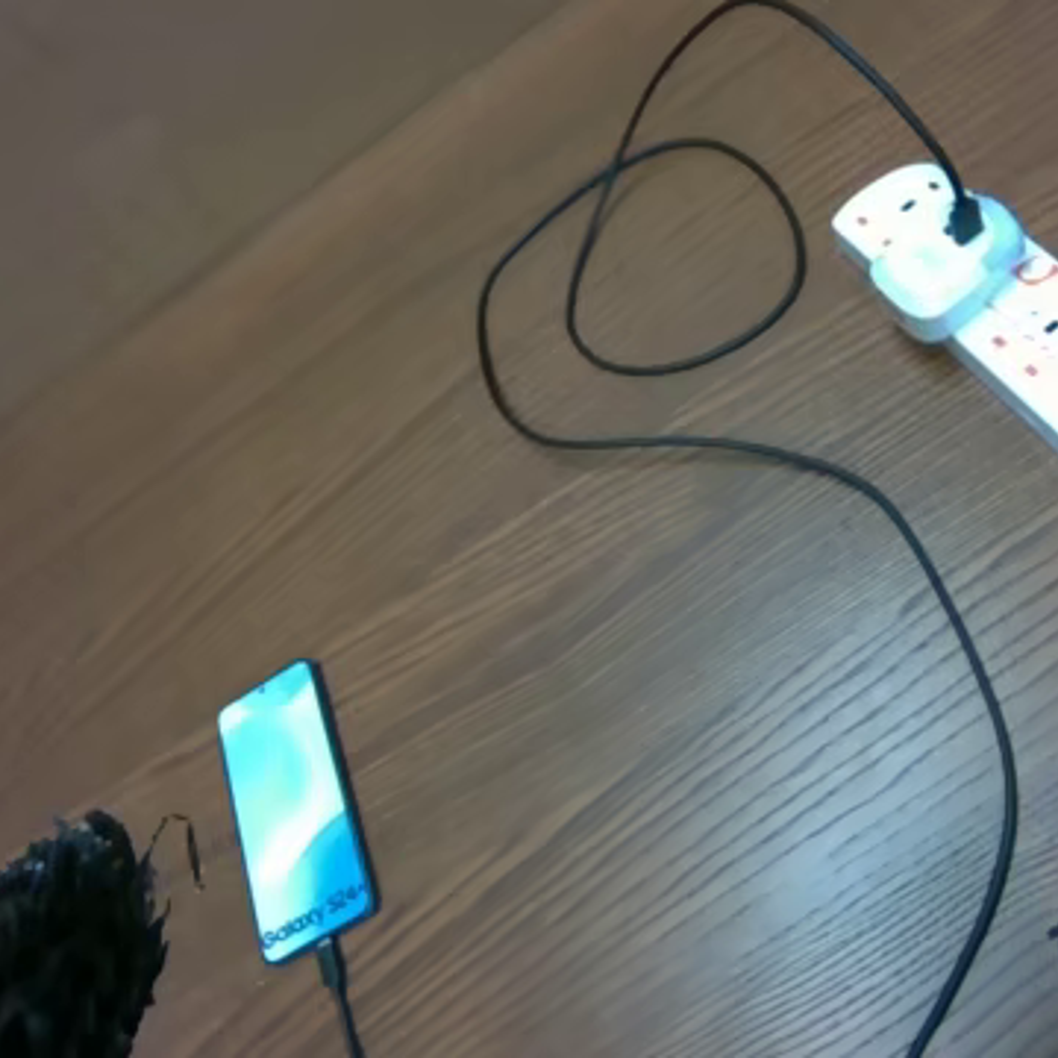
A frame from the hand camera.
**Question:** With col = int(2 * x / width), which index would the phone get, column 1 or column 0?
(a) column 0
(b) column 1
**Answer:** (a) column 0

**Question:** Would the phone sit on the left once the photo is rotated through 180 degrees?
(a) yes
(b) no
**Answer:** (b) no

